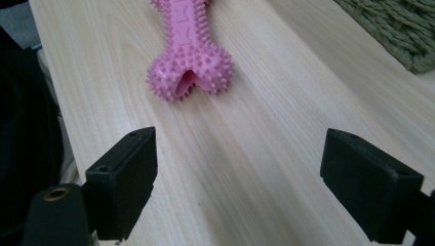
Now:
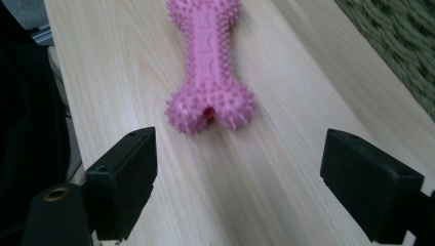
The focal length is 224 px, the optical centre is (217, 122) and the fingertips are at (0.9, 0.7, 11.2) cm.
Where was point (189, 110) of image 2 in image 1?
[168, 73]
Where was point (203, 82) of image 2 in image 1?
[181, 47]
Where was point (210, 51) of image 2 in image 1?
[186, 20]
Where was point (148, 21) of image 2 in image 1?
[129, 6]
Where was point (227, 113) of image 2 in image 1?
[204, 72]
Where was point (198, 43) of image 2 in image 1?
[175, 14]
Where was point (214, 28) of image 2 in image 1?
[190, 0]
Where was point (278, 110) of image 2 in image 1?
[257, 73]
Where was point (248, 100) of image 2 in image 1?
[225, 60]
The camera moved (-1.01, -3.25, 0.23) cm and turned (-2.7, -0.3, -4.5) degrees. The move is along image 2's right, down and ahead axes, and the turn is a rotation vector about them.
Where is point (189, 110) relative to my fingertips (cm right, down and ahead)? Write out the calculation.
Match in image 1: (168, 73)
Lens distortion: small
With the camera's turn undone = (168, 73) rotated by (2.7, 0.3, 4.5) degrees = (173, 58)
Shift in y = 58 - 110 = -52 px
Pixels from centre = 58 - 122 = -64 px
Depth = (focal length * move down - pixels from centre * move ahead) / shift = (224 * (-3.25) - (-64) * 0.23) / (-52) = (-728 - (-14.72)) / (-52) = -713.28 / (-52) = 13.7 cm
Right of the camera = (x - centre x) * depth / focal length = (189 - 217) * 13.7 / 224 = -1.7 cm
Down from the camera = (y - centre y) * depth / focal length = (110 - 122) * 13.7 / 224 = -0.7 cm
Offset = (right, down, depth) - fingertips = (-1.7, -0.7, 13.7) - (0.9, 0.7, 11.2) = (-2.6, -1.4, 2.5) cm
Would the fingertips close on that exact spot? no
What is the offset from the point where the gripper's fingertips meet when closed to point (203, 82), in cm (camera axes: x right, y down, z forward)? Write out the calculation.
Match in image 1: (181, 47)
Lens distortion: small
With the camera's turn undone = (181, 47) rotated by (2.7, 0.3, 4.5) degrees = (188, 33)
Shift in y = 33 - 82 = -49 px
Pixels from centre = 33 - 122 = -89 px
Depth = (focal length * move down - pixels from centre * move ahead) / shift = (224 * (-3.25) - (-89) * 0.23) / (-49) = (-728 - (-20.47)) / (-49) = -707.53 / (-49) = 14.4 cm
Right of the camera = (x - centre x) * depth / focal length = (203 - 217) * 14.4 / 224 = -0.9 cm
Down from the camera = (y - centre y) * depth / focal length = (82 - 122) * 14.4 / 224 = -2.6 cm
Offset = (right, down, depth) - fingertips = (-0.9, -2.6, 14.4) - (0.9, 0.7, 11.2) = (-1.8, -3.3, 3.2) cm
Would the fingertips close on that exact spot? no
